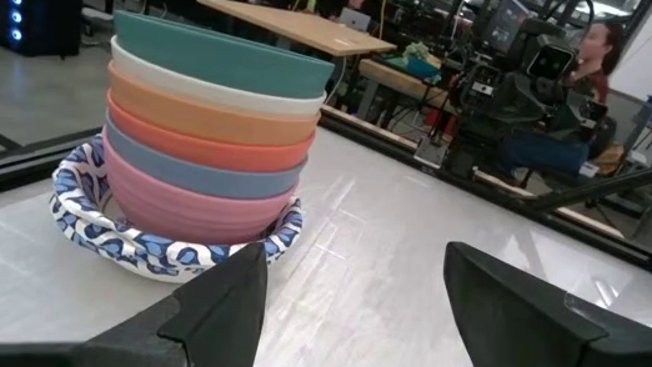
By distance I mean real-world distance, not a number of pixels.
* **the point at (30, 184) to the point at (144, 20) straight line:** 23 cm
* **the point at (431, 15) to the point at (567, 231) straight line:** 253 cm
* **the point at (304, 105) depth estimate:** 25 cm
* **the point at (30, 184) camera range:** 35 cm
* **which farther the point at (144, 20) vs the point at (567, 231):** the point at (567, 231)
